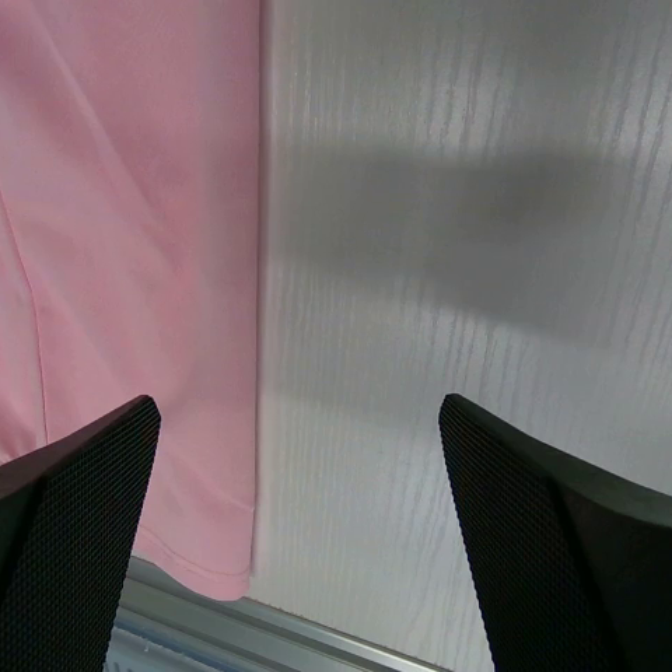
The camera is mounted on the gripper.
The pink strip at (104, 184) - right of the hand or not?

Nope

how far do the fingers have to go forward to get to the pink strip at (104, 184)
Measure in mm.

About 102 millimetres

